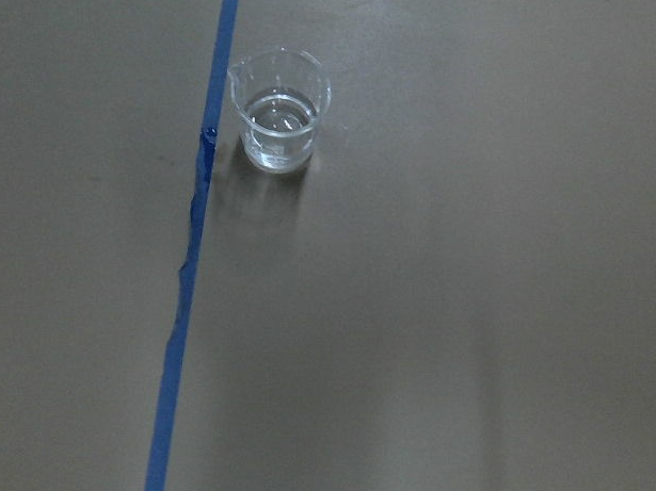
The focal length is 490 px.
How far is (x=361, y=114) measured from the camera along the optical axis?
312mm

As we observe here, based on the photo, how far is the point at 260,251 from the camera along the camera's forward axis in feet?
0.948

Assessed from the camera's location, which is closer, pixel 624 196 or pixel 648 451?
pixel 648 451

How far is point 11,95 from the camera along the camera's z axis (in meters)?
0.289

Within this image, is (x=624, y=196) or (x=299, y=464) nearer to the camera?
(x=299, y=464)

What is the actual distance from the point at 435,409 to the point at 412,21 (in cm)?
24.9

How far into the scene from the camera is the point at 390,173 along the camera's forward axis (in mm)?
307

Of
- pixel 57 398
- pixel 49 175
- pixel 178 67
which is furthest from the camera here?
pixel 178 67

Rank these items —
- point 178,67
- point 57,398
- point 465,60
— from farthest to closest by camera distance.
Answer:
point 465,60, point 178,67, point 57,398

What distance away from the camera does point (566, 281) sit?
0.307 m

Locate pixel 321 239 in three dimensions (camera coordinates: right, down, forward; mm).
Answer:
(-4, -4, 295)

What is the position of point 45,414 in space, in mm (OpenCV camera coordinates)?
(-149, 89, 261)

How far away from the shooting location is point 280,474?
0.881 feet

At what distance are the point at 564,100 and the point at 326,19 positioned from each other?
0.168m

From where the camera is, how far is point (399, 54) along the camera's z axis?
0.323 metres

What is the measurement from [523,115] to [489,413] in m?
0.192

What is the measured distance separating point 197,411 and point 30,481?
0.293ft

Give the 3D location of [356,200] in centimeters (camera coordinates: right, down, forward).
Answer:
(1.8, -2.7, 30.1)

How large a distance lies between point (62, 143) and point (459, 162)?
240 millimetres

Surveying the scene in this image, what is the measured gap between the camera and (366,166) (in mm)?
306

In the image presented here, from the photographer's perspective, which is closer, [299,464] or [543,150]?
[299,464]

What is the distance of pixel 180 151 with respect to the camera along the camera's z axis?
29.4 centimetres

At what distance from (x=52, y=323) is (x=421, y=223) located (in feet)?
0.714
